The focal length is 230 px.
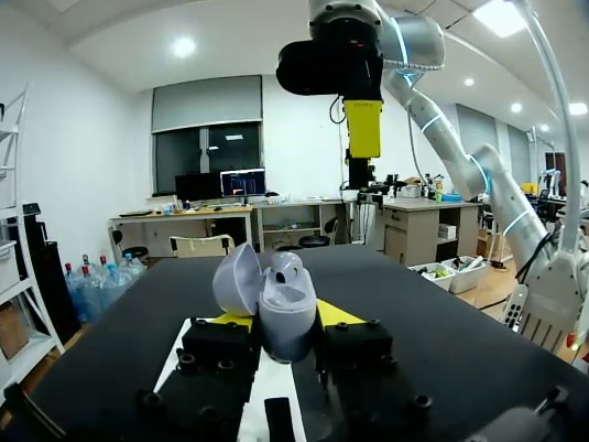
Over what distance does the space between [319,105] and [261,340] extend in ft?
10.510

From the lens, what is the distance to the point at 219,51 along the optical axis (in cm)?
193.9

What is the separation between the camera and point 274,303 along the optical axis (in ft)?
0.305

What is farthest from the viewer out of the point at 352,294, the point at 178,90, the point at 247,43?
the point at 178,90

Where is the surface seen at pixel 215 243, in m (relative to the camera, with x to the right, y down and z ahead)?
(-0.505, 0.143, 1.419)

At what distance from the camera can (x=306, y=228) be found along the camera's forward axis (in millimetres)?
2640

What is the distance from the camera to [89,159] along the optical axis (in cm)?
162.8

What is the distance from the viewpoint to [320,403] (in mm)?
182

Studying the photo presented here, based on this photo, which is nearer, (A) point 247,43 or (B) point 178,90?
(A) point 247,43

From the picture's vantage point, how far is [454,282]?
1.406 m

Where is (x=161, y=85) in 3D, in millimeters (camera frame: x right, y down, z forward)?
(-1820, -1857, 2400)

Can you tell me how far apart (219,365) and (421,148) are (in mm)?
3651

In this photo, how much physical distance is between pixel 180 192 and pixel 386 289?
8.288 ft

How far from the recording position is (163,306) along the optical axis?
1.219 ft

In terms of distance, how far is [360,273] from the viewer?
51.6cm

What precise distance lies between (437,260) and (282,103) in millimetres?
2650

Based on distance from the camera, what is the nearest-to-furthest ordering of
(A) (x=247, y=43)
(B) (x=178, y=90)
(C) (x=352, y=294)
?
(C) (x=352, y=294), (A) (x=247, y=43), (B) (x=178, y=90)

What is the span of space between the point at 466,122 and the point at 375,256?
4.191 metres

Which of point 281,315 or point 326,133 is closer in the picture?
point 281,315

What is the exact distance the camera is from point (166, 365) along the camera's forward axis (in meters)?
0.219

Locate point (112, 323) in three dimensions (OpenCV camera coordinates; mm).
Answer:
(-317, 185, 285)

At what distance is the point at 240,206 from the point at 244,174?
16.12 inches

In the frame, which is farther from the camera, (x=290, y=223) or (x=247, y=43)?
(x=290, y=223)
